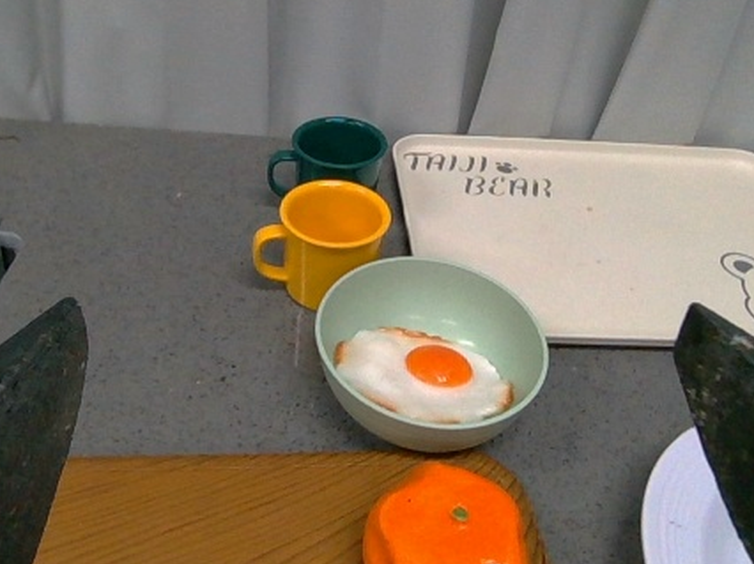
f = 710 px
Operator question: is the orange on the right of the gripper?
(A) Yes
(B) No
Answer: A
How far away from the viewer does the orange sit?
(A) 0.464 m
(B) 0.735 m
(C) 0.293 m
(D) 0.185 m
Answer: C
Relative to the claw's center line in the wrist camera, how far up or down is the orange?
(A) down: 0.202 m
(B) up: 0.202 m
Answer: A
